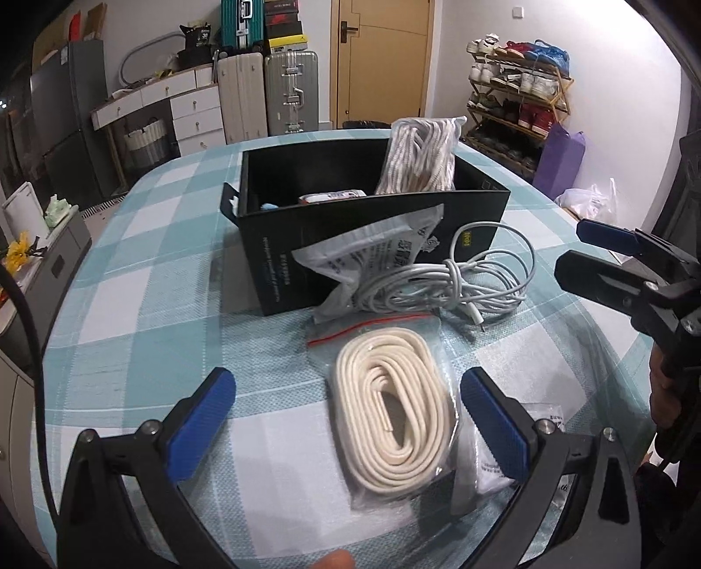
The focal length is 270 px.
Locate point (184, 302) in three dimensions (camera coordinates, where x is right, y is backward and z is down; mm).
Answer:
(-122, -173, 8)

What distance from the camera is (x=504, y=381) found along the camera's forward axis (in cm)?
13.9

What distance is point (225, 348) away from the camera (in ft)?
0.495

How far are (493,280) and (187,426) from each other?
0.224 m

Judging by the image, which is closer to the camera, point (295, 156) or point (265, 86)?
point (295, 156)

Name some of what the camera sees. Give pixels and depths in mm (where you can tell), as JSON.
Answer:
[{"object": "black box", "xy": [280, 263], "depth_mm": 142}, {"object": "bagged cream rope", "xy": [394, 416]}, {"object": "grey printed pouch", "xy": [372, 258], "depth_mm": 131}, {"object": "white cable", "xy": [460, 284]}, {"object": "checked table", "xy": [132, 280], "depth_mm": 187}]

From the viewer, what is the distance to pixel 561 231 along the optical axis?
0.276 meters

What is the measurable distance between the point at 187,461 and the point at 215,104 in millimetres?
1940

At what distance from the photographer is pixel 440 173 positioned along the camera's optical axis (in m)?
0.182

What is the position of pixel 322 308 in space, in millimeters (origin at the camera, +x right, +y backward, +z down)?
(-16, -156, 10)

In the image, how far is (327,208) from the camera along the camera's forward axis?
12.7 cm

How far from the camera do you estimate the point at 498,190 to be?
0.153 meters

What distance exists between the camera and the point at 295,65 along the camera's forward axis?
1.230m

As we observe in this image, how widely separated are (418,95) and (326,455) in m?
2.799

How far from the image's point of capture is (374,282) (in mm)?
147

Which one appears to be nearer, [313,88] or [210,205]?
[210,205]

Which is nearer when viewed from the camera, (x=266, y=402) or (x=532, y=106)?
(x=266, y=402)

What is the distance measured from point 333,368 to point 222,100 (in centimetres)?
188.5
